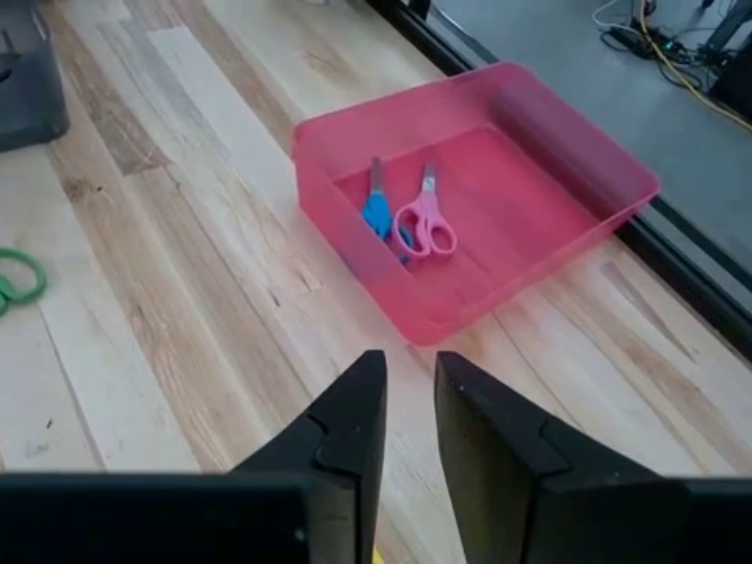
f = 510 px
the pink-handled scissors seen at (420, 210) separation from fingertips (meters) ... 0.33
forward reach from fingertips to the translucent red plastic tray seen at (542, 185) (meters) ... 0.40
the translucent red plastic tray seen at (542, 185) left or right of hand ... right
